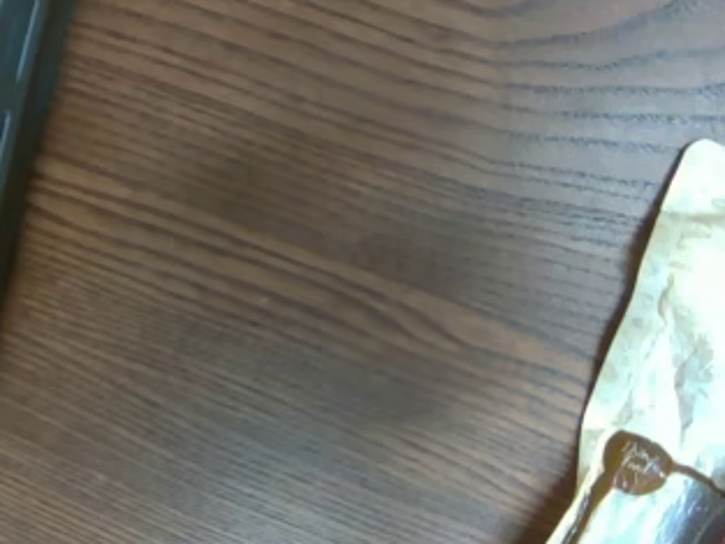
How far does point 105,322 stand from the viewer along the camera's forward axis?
0.949 feet

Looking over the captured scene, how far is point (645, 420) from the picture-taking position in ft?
0.845

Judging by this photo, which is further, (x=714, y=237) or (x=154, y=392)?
(x=154, y=392)

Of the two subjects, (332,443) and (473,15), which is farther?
(332,443)

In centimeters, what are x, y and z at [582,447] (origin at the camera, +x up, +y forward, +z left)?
(-6.3, 27.0, -7.8)

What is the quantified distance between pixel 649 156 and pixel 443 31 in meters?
0.081

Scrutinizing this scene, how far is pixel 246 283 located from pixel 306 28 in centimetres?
9.4

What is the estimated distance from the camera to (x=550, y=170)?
0.261 meters

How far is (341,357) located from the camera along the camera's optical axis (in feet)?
0.919

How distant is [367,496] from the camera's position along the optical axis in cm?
28.7

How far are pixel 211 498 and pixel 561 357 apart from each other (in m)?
0.146

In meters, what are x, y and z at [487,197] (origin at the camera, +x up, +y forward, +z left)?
(0.026, 0.265, -0.043)

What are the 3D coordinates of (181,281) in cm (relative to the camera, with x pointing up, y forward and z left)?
(-0.4, 28.3, 6.9)

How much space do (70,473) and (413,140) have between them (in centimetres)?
19.2

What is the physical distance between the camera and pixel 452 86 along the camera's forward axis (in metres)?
0.260

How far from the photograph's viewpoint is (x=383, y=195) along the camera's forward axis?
269 millimetres

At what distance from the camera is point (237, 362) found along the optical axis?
285mm

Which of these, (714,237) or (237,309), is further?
(237,309)

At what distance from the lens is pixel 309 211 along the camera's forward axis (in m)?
0.273

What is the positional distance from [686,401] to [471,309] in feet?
0.250

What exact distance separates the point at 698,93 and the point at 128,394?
23.2cm
